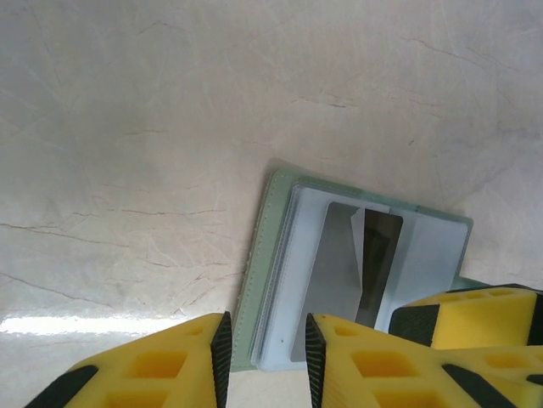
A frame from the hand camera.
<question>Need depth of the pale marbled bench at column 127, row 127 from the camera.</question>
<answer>132 mm</answer>
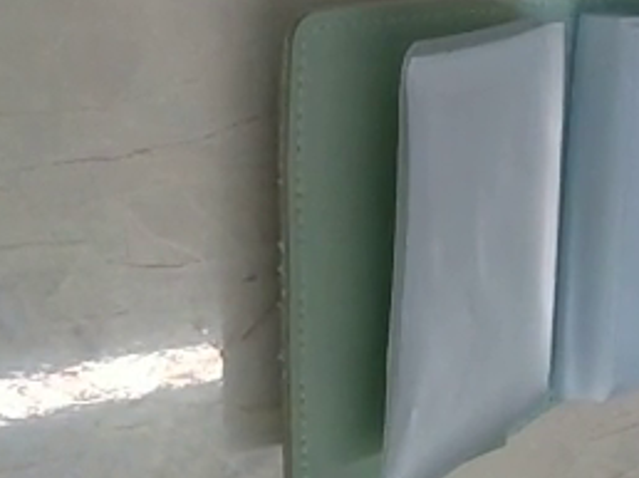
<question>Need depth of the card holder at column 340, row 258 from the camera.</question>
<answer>193 mm</answer>
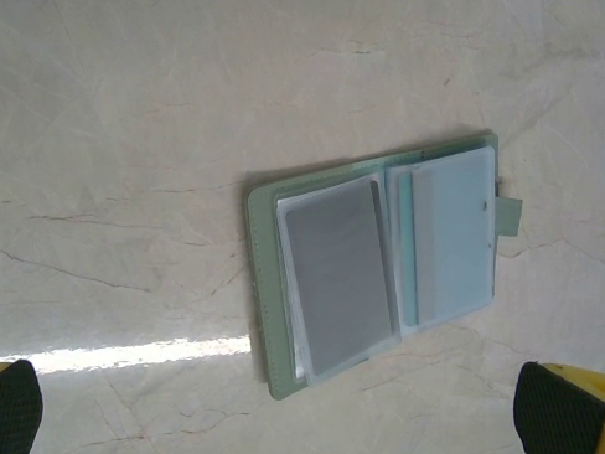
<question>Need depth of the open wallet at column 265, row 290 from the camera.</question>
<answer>218 mm</answer>
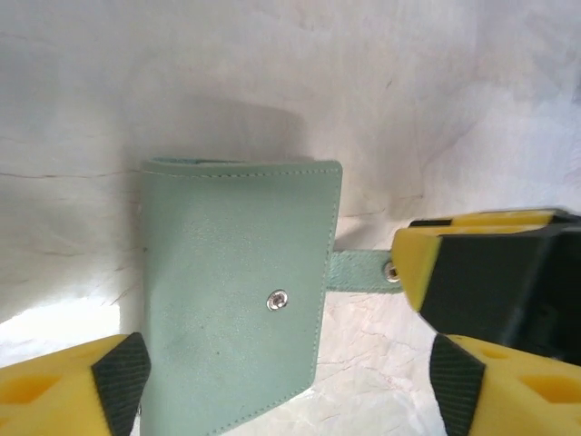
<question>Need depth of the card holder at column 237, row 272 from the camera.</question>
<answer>116 mm</answer>
